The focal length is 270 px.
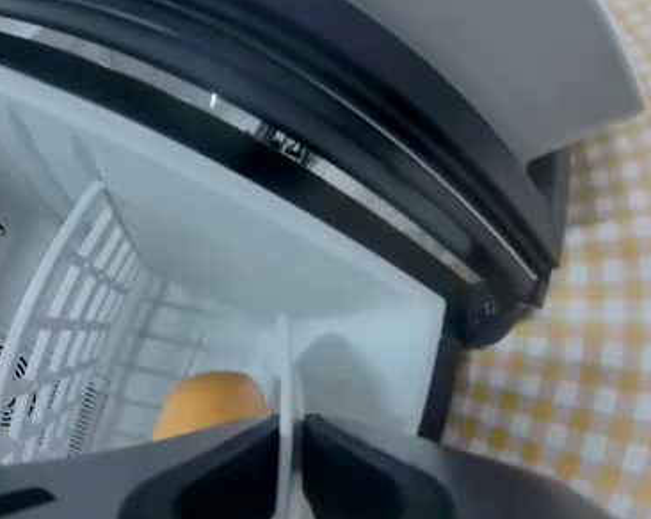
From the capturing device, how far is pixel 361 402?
0.140 meters

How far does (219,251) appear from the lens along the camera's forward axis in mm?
138

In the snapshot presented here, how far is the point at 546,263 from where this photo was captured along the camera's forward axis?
0.106 metres

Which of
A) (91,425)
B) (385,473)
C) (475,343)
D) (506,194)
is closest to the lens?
(385,473)

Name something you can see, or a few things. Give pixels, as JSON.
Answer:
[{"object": "orange food", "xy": [208, 404]}]

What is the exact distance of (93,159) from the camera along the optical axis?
0.278ft

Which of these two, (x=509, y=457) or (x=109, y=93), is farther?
(x=509, y=457)

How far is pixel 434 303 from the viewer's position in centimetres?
12.8

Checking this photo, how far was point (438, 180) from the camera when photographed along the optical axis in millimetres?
81

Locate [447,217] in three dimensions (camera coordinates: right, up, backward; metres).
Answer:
(0.042, 0.015, -0.090)

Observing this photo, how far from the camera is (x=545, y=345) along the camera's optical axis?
119 mm

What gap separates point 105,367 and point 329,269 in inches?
9.53

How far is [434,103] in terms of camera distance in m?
0.070

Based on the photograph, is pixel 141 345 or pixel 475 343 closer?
pixel 475 343

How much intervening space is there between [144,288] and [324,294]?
0.194m

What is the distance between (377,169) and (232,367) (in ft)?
0.811

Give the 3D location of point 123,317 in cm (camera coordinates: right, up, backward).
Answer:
(-19.4, -5.4, -21.3)

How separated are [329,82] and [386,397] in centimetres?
14.1
